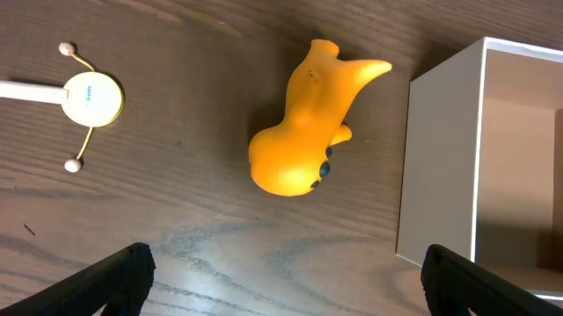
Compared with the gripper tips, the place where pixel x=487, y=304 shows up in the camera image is lower.
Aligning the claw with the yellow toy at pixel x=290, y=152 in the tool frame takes 0.2 in to the right and 0.8 in down.
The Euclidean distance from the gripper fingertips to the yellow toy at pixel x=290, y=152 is 5.2 in.
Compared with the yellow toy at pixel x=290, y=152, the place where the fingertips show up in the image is lower.
